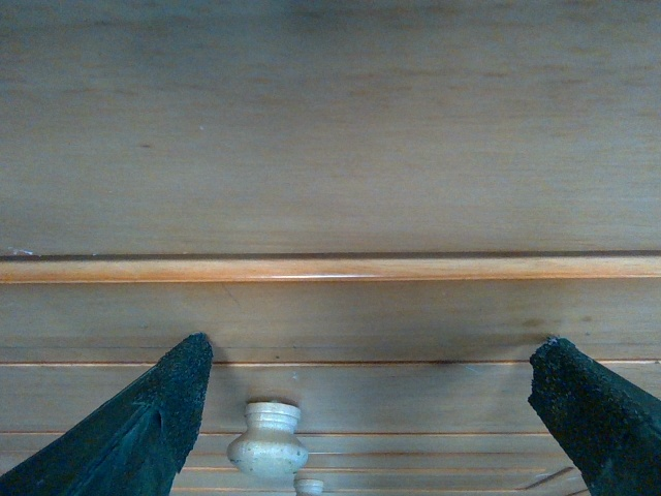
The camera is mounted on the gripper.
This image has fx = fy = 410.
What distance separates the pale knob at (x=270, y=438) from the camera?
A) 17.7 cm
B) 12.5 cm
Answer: B
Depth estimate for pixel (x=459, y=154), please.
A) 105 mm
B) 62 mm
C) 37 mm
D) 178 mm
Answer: B
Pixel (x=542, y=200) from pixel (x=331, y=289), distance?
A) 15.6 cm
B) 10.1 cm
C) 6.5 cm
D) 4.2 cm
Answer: D
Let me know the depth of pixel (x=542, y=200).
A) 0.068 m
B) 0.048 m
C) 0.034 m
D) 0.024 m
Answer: A
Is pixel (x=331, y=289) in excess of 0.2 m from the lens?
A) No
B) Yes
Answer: A
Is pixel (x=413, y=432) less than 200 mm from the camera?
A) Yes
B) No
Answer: A
